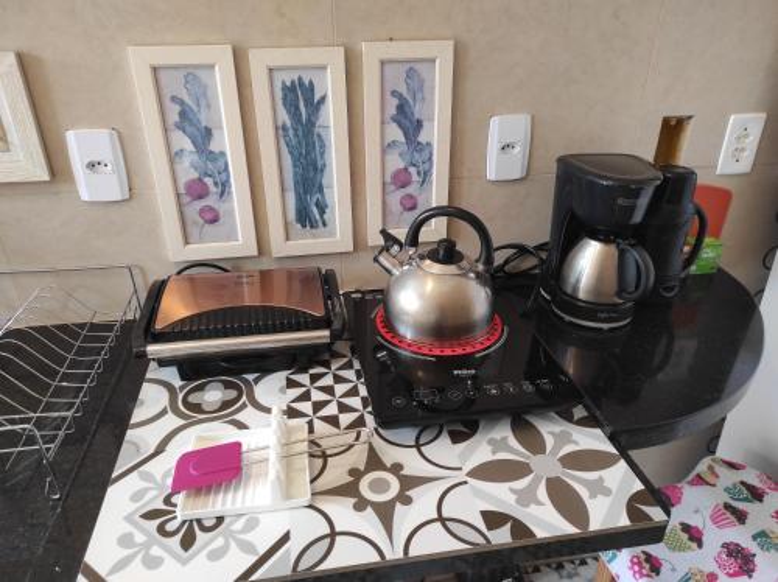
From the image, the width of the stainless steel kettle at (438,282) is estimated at 199mm.
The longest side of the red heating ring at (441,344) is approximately 177mm.
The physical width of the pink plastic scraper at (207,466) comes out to 48mm.
